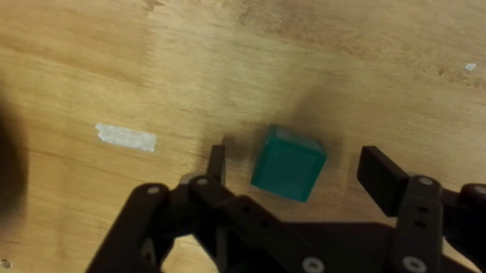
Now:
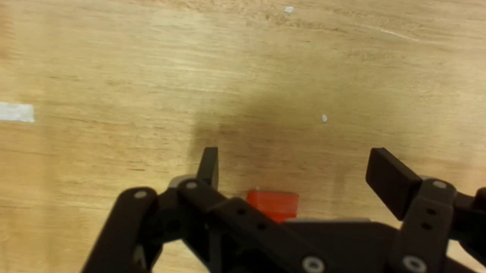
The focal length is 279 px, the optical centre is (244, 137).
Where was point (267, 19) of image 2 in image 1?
[440, 74]
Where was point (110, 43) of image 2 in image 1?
[252, 82]
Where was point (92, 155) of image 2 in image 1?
hidden
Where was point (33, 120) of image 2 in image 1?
[153, 150]
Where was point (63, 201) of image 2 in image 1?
hidden
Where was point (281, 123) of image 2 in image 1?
hidden
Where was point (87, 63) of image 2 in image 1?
[222, 100]
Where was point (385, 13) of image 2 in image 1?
out of view
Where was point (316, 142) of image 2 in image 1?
hidden
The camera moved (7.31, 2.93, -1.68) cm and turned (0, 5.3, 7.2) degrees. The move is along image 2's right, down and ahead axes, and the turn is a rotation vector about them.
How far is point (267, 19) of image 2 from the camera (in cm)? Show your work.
In image 1: (440, 74)
Lens distortion: small
Corrected for the turn = (440, 74) rotated by (0, -5.3, -7.2) degrees = (395, 56)
Disparity in x = 395 - 267 = 128 px
Pixels from centre = 395 - 244 = 151 px
Depth = (focal length * move right - pixels from centre * move ahead) / disparity = (279 * 7.31 - 151 * (-1.68)) / 128 = (2039.49 - (-253.68)) / 128 = 2293.17 / 128 = 17.9 cm
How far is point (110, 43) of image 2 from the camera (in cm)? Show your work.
In image 1: (252, 82)
Lens distortion: small
Corrected for the turn = (252, 82) rotated by (0, -5.3, -7.2) degrees = (219, 83)
Disparity in x = 219 - 110 = 109 px
Pixels from centre = 219 - 244 = -25 px
Depth = (focal length * move right - pixels from centre * move ahead) / disparity = (279 * 7.31 - (-25) * (-1.68)) / 109 = (2039.49 - 42) / 109 = 1997.49 / 109 = 18.3 cm
